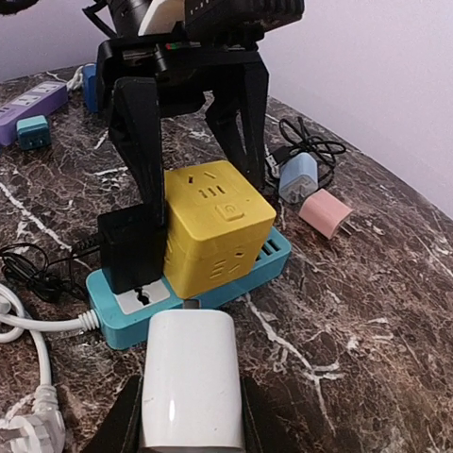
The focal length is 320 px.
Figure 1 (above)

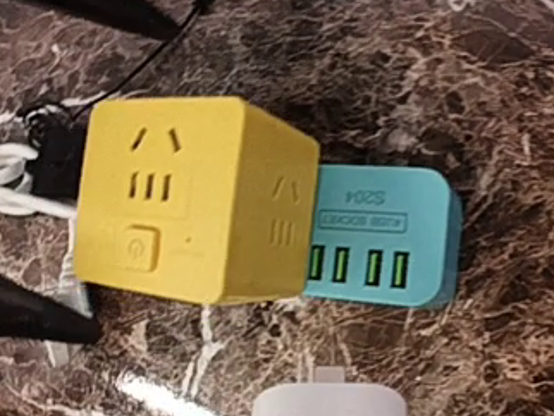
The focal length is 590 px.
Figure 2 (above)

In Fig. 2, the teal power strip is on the right.
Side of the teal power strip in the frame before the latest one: left.
